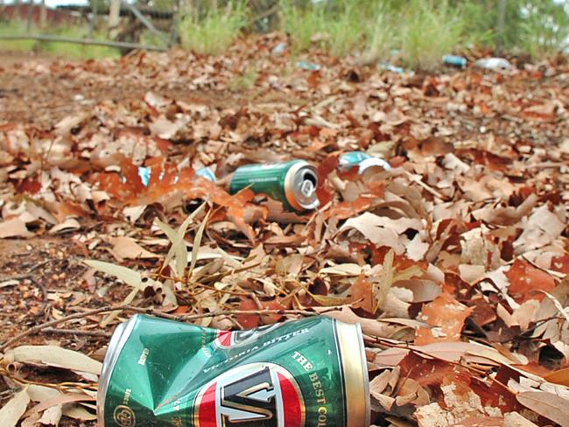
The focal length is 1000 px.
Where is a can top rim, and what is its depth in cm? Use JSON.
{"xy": [301, 185], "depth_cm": 132.3}
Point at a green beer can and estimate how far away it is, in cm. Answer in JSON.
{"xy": [280, 183], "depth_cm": 130.8}
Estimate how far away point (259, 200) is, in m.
1.34
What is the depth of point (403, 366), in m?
0.95
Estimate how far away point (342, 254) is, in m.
1.18
